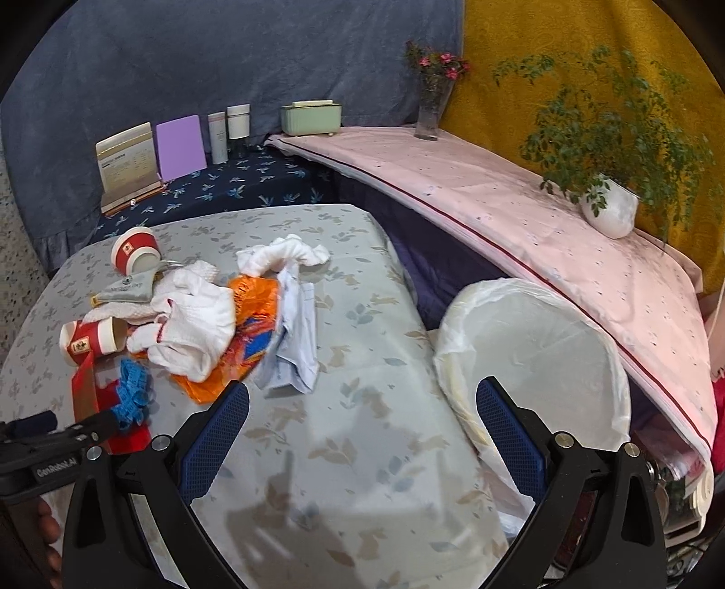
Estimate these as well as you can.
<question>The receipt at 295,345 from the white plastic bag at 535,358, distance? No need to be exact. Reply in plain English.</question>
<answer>roughly 34 cm</answer>
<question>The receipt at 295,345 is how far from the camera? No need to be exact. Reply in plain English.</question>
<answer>I'd estimate 22 cm.</answer>
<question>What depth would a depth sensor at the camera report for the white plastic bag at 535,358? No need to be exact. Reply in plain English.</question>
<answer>36 cm from the camera.</answer>
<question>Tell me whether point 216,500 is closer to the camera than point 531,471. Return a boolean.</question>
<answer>False</answer>
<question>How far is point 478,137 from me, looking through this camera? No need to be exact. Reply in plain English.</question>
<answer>That's 94 cm.</answer>
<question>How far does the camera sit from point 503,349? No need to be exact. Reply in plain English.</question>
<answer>About 38 cm.</answer>
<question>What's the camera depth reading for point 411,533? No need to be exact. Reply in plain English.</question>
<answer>The camera is 14 cm from point 411,533.</answer>
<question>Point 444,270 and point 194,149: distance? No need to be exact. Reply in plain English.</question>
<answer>Roughly 88 cm in a straight line.</answer>
